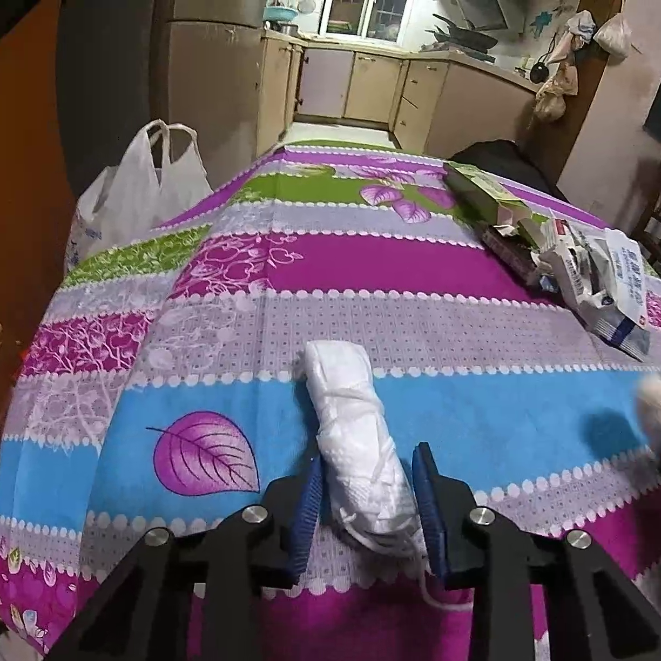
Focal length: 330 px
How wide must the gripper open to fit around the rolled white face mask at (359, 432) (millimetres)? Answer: around 26 mm
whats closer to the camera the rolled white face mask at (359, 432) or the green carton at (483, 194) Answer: the rolled white face mask
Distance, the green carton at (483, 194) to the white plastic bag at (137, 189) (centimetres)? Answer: around 50.4 cm
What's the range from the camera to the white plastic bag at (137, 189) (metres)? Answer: around 0.378 m
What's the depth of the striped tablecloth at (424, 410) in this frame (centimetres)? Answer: around 15.7 cm
